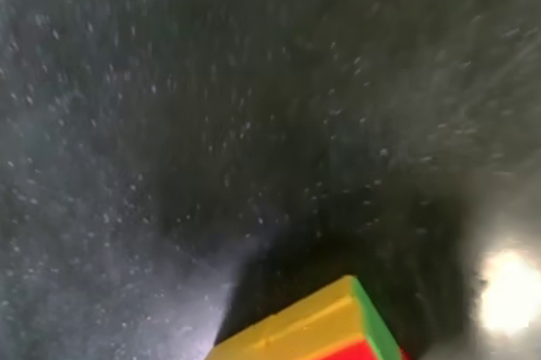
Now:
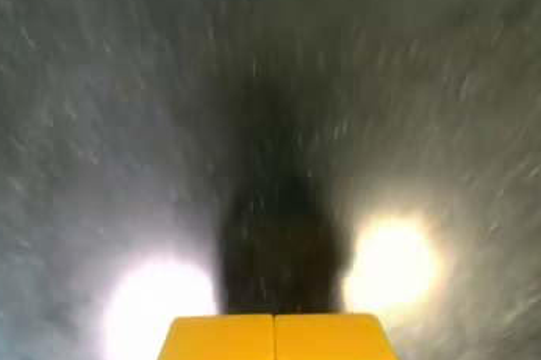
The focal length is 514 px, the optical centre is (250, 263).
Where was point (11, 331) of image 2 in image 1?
out of view
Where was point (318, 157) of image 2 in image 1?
[230, 163]
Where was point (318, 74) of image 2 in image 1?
[213, 84]
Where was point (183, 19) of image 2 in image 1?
[86, 61]
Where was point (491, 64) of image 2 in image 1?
[380, 37]
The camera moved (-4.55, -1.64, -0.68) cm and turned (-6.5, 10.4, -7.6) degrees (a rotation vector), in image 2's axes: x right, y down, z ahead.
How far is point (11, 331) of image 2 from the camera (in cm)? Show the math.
Match in image 1: out of view, so can't triangulate
Depth ~ 16.8 cm
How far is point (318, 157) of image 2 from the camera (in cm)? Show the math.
Match in image 1: (230, 163)
Lens distortion: small
Corrected for the turn = (230, 163) rotated by (6.5, -10.4, 7.6) degrees = (151, 90)
Shift in x = 151 - 318 = -167 px
Pixels from centre = 151 - 250 = -99 px
Depth = (focal length * move right - pixels from centre * move ahead) / shift = (514 * (-4.55) - (-99) * (-0.68)) / (-167) = (-2338.7 - 67.32) / (-167) = -2406.02 / (-167) = 14.4 cm
